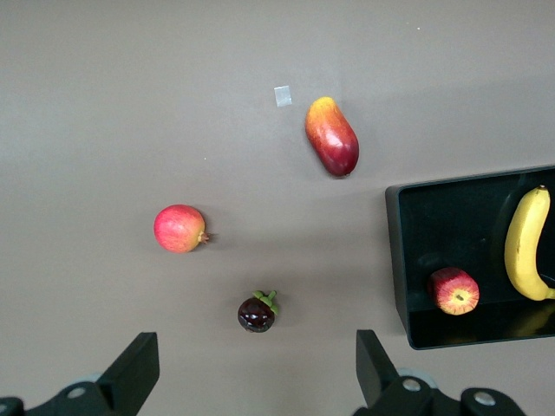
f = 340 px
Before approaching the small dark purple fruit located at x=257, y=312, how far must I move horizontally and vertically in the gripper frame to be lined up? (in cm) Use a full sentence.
The sideways and vertical offset from the gripper's axis to the small dark purple fruit located at x=257, y=312 is 3 cm left and 13 cm down.
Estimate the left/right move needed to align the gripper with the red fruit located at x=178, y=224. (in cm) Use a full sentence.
Taken left-right from the claw, the red fruit located at x=178, y=224 is located 15 cm left.
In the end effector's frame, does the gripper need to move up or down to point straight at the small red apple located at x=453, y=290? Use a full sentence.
For pointing at the small red apple located at x=453, y=290, the required vertical shift in the gripper's frame is down.
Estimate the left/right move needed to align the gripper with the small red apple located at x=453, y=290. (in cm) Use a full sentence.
Taken left-right from the claw, the small red apple located at x=453, y=290 is located 27 cm right.
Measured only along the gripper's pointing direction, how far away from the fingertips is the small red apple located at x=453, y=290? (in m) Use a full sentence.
For the fingertips to be even with the small red apple located at x=453, y=290, the arm must advance 0.33 m.
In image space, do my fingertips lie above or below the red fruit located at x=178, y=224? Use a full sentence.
In the image, the fingertips are below the red fruit located at x=178, y=224.
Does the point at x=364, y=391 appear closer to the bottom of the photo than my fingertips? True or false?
True.
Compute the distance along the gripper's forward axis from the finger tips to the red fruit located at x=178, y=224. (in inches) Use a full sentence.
Looking down the gripper's axis, the fingertips are behind the red fruit located at x=178, y=224 by 14 in.
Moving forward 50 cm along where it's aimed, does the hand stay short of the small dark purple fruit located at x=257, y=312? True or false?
False
